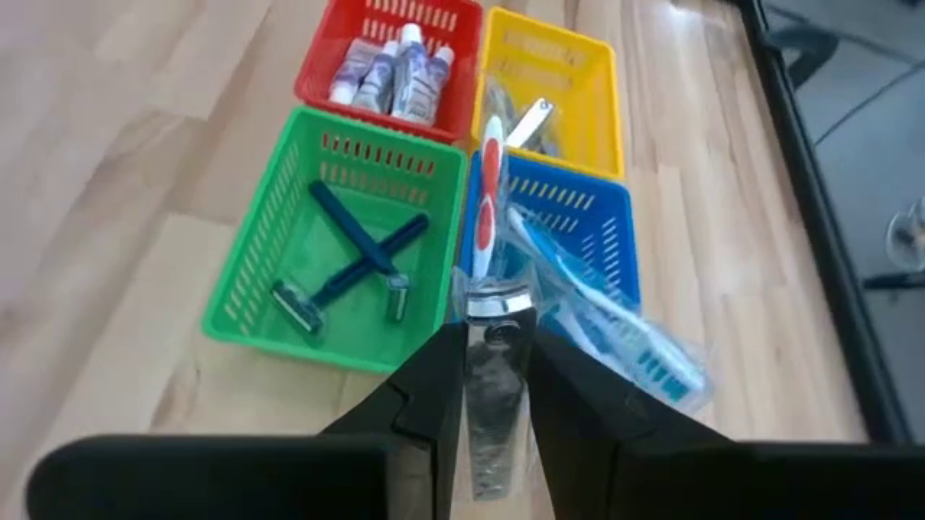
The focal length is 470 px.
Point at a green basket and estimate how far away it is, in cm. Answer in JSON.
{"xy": [393, 174], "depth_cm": 31.8}
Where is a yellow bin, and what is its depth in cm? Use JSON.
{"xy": [551, 64], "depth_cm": 41.3}
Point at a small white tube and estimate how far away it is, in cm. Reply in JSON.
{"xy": [373, 96], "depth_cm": 34.7}
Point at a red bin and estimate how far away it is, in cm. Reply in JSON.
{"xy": [370, 20], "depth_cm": 39.2}
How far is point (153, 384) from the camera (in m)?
0.25
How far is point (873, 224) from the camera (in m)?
1.89
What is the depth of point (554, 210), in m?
0.34
